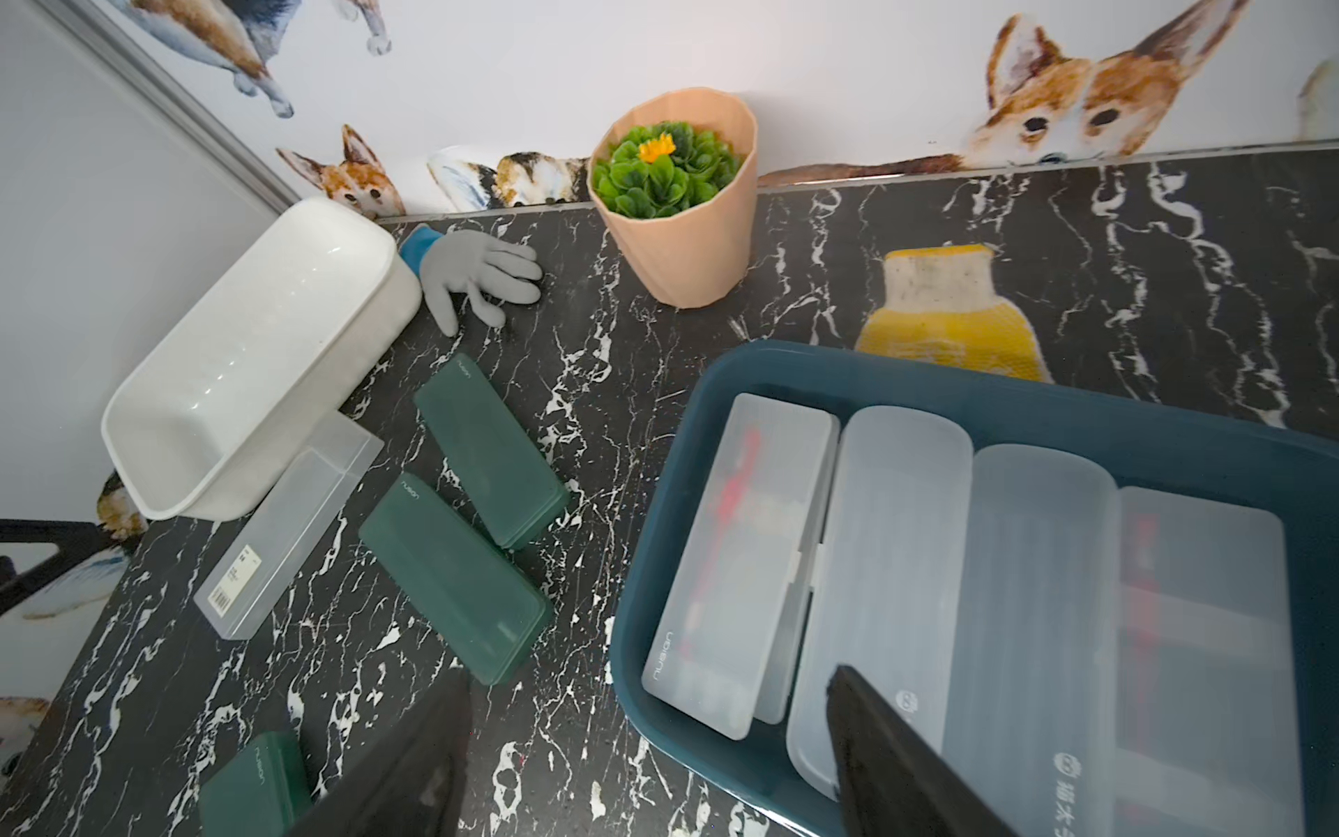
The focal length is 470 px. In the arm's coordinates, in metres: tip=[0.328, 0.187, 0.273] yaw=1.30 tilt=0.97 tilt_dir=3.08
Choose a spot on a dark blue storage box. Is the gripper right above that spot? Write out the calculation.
Dark blue storage box: pixel (725, 406)
Going straight down, the gripper lands at: (752, 685)
Gap right in the image ≈ -0.004 m
Gap up in the image ≈ 0.167 m
Image right, in the arm's axes = (cos(yaw), sin(yaw)) = (cos(1.30), sin(1.30)) = (0.267, 0.964)
Image up, in the arm's axes = (-sin(yaw), cos(yaw)) = (-0.964, 0.267)
Move = gap right * image right + gap up * image up = -0.004 * (0.267, 0.964) + 0.167 * (-0.964, 0.267) = (-0.162, 0.041) m
Goal = tip + move = (0.328, 0.187) + (-0.162, 0.041) = (0.166, 0.228) m
Length of the move = sqrt((-0.162)^2 + 0.041^2) = 0.167 m
Lined up (within 0.02 m)? 0.167 >= 0.02, so no
